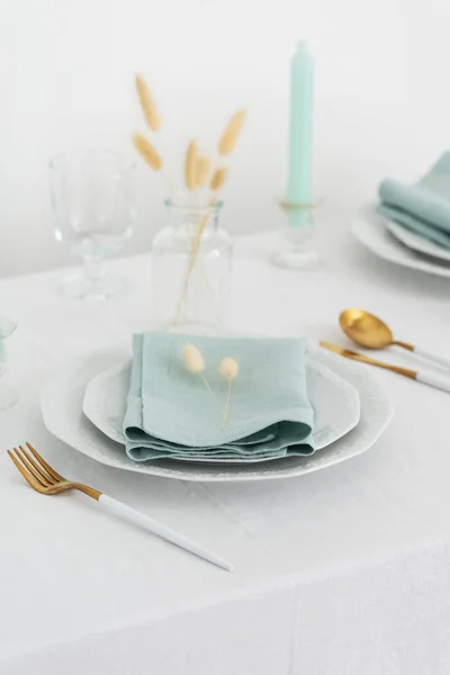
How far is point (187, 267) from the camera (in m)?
1.440
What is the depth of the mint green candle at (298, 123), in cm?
161.2
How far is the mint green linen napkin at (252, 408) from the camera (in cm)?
118.1
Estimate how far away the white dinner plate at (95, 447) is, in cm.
116.7
